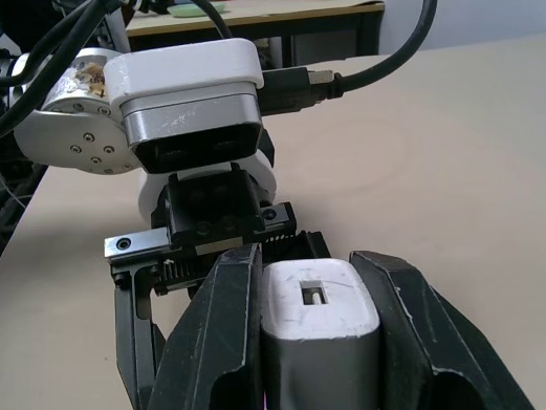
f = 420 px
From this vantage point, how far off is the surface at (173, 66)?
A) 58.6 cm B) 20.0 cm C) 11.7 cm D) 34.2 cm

C) 11.7 cm

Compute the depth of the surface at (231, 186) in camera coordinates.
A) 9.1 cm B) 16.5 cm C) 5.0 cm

B) 16.5 cm

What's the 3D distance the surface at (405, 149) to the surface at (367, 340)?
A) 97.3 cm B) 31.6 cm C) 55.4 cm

B) 31.6 cm

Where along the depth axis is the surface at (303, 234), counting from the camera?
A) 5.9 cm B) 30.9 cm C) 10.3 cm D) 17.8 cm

D) 17.8 cm

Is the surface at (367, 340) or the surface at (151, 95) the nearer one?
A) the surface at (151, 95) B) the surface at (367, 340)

B) the surface at (367, 340)

